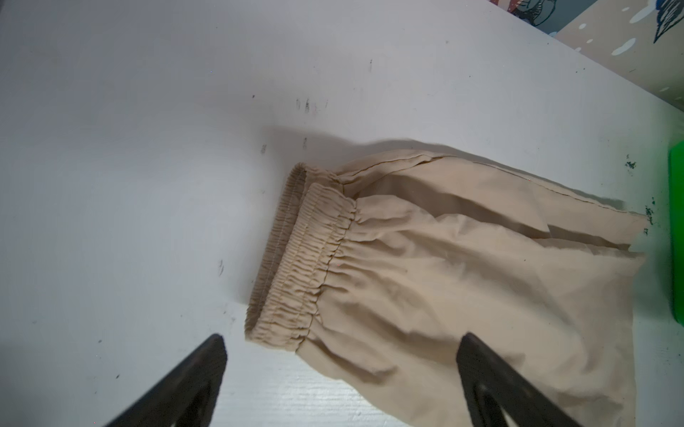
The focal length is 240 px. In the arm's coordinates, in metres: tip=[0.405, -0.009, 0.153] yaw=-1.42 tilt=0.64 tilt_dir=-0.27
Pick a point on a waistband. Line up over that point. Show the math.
Waistband: at (296, 259)
Going straight down, the gripper lands at: (300, 292)
Gap right in the image ≈ -0.004 m
Gap up in the image ≈ 0.024 m
Image right, in the arm's axes = (cos(yaw), sin(yaw)) = (cos(-1.42), sin(-1.42)) = (0.150, -0.989)
Image up, in the arm's axes = (-sin(yaw), cos(yaw)) = (0.989, 0.150)
Move = gap right × image right + gap up × image up = -0.004 × (0.150, -0.989) + 0.024 × (0.989, 0.150) = (0.023, 0.008) m
New position = tip + move = (0.405, -0.009) + (0.023, 0.008) = (0.428, -0.001) m
Length of the move = √(0.023² + 0.008²) = 0.024 m
Lined up already (within 0.02 m)? 0.024 ≥ 0.02, so no
